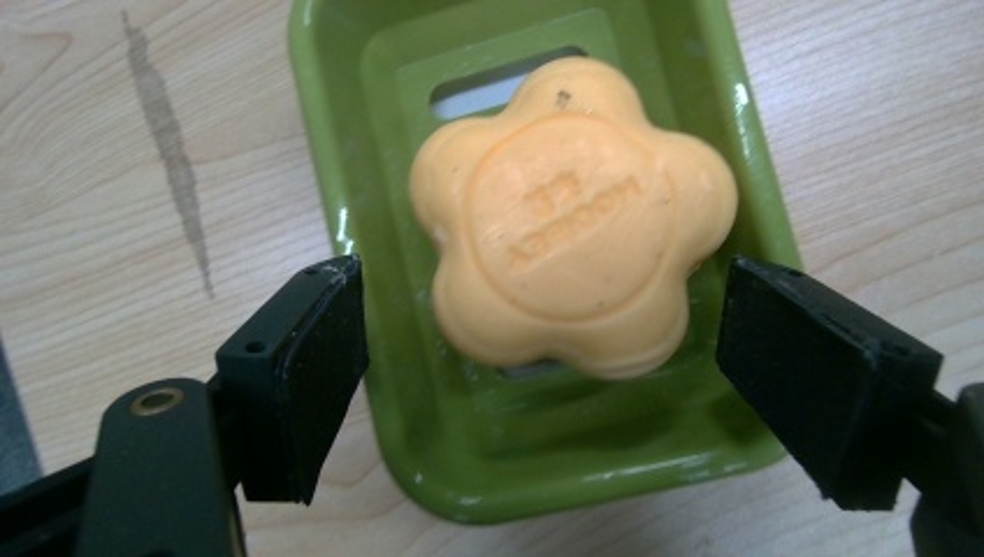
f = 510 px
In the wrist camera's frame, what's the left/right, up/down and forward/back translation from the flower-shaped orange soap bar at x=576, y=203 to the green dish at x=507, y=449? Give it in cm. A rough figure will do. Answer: left 1 centimetre, down 5 centimetres, forward 3 centimetres
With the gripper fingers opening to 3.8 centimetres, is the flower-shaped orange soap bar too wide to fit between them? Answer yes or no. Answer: yes
